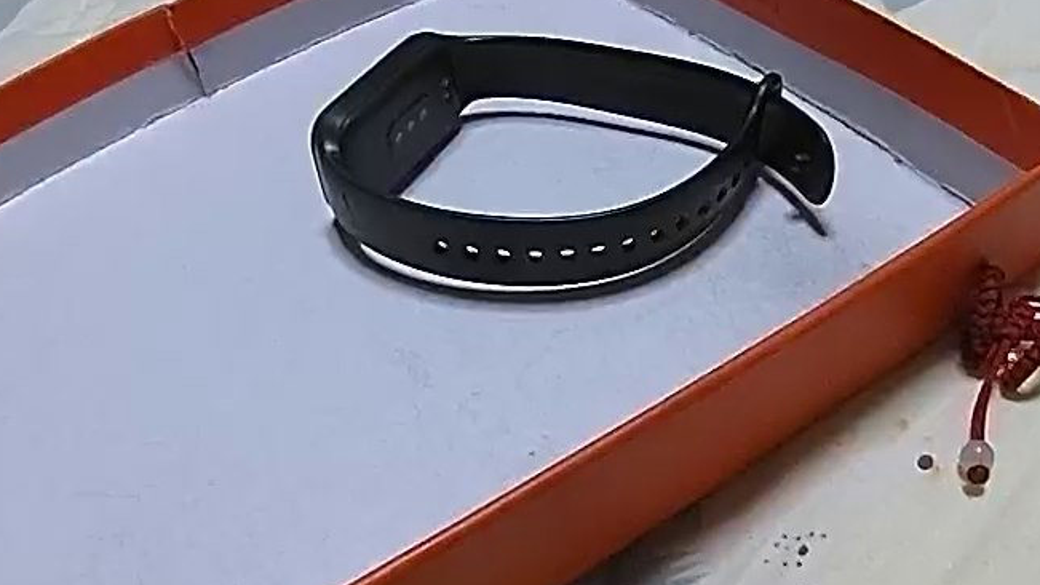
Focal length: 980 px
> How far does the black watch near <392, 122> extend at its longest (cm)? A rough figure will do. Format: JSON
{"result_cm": 10}
